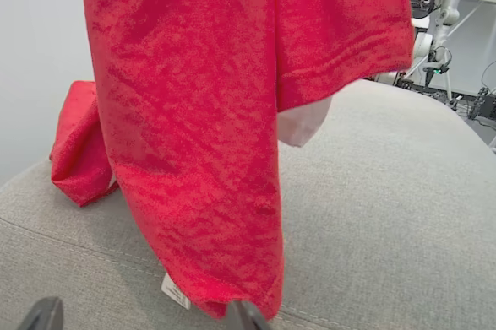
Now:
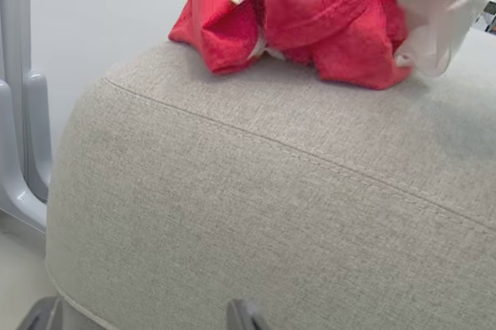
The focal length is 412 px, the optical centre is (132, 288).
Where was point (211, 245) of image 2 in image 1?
out of view
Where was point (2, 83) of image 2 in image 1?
out of view
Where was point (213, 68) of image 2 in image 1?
[78, 203]
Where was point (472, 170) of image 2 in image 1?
[312, 272]
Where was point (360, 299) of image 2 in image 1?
out of view
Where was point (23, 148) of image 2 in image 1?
out of view
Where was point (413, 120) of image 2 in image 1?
hidden
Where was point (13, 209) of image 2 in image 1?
out of view
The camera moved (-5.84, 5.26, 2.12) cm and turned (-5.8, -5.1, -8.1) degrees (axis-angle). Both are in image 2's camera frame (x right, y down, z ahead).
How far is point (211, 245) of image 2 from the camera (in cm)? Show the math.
In image 1: out of view, so can't triangulate
Estimated depth: about 29.5 cm
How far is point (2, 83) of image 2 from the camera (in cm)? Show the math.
In image 1: out of view, so can't triangulate
Estimated depth: about 53.8 cm
